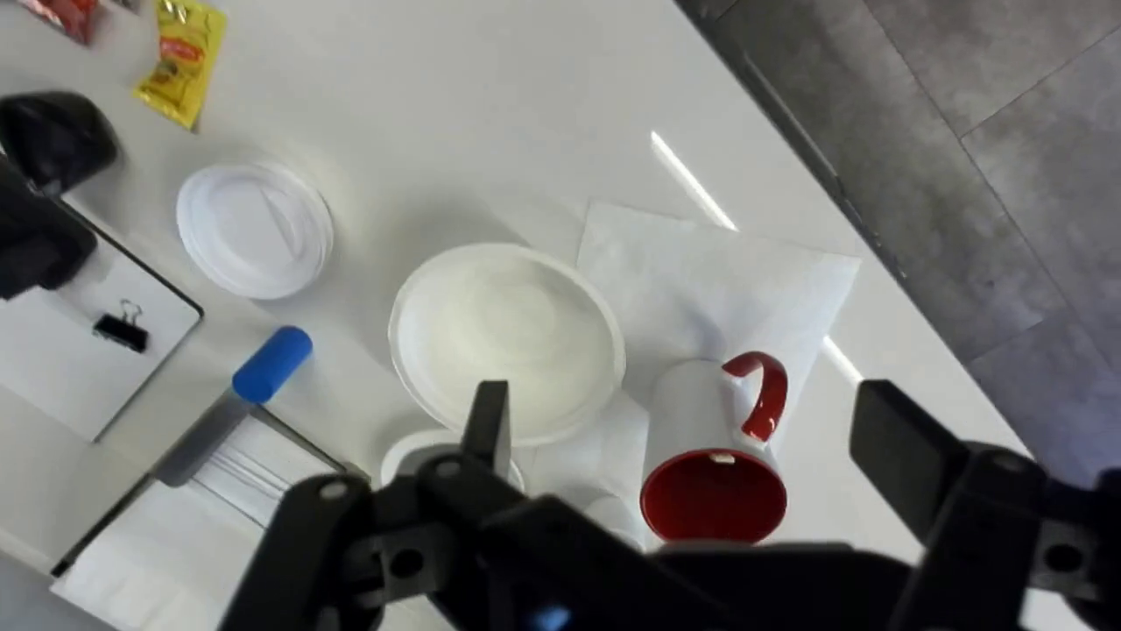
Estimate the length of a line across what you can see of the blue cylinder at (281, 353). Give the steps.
Real size: about 6.8 cm
Edge pixels: (241, 398), (303, 330)
Size in pixels = sqrt((303 - 241)^2 + (398 - 330)^2) = 92 px
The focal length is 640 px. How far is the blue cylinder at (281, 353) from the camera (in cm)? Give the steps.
Depth = focal length * real size / size in pixels = 640 * 6.8 / 92 = 47.3 cm
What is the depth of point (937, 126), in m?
1.177
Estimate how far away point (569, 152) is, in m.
0.401
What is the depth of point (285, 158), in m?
0.422
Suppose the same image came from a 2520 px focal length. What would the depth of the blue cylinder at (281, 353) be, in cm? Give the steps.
Depth = focal length * real size / size in pixels = 2520 * 6.8 / 92 = 186.3 cm
